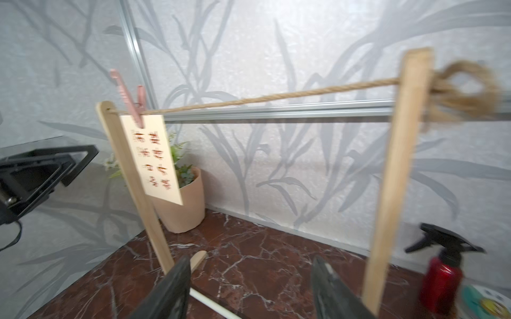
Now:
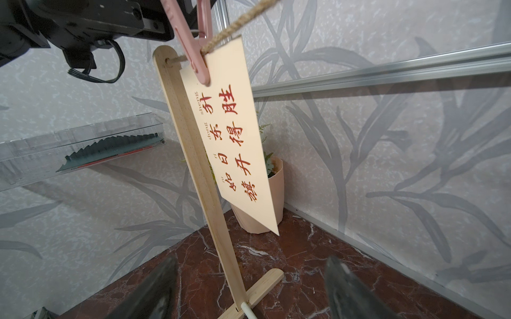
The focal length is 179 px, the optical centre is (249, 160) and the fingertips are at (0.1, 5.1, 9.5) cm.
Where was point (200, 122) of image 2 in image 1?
[133, 146]
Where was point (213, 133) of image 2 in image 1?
[143, 153]
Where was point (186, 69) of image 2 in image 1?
[124, 117]
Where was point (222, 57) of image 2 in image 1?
[152, 118]
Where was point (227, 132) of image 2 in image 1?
[153, 153]
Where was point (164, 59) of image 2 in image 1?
[106, 109]
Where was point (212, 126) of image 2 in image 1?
[142, 149]
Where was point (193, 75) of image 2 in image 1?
[132, 122]
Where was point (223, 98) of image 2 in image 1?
[151, 136]
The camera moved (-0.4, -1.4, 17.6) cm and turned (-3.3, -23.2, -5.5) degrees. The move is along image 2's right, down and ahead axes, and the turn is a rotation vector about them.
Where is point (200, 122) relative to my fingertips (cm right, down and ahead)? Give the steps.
Match in image 1: (133, 146)
Lens distortion: small
Without the rotation = (133, 146) rotated by (3.3, 23.2, 5.5) degrees = (220, 132)
Shift in x = 220 - 200 = 20 px
Pixels from centre = 220 - 249 = -29 px
Depth = (focal length × move right - pixels from centre × move ahead) / shift = (179 × (-0.4) - (-29) × 17.6) / 20 = (-71.6 - (-510.4)) / 20 = 438.8 / 20 = 21.9 cm
Right of the camera ≈ -6.0 cm
Down from the camera ≈ -4.3 cm
From the fingertips = (right, down, depth) - fingertips = (-6.0, -4.3, 21.9) - (0.1, 5.1, 9.5) = (-6.1, -9.4, 12.4) cm
If I closed now, would that point be between the fingertips? no
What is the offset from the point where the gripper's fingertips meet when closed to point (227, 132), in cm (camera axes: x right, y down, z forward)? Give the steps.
Match in image 1: (153, 153)
Lens distortion: small
Without the rotation = (153, 153) rotated by (3.3, 23.2, 5.5) degrees = (234, 139)
Shift in x = 234 - 227 = 7 px, too small to triangulate
Depth ≈ 18.2 cm
Right of the camera ≈ -2.2 cm
Down from the camera ≈ -2.7 cm
From the fingertips = (right, down, depth) - fingertips = (-2.2, -2.7, 18.2) - (0.1, 5.1, 9.5) = (-2.3, -7.8, 8.7) cm
If I closed now, would that point be between the fingertips? no
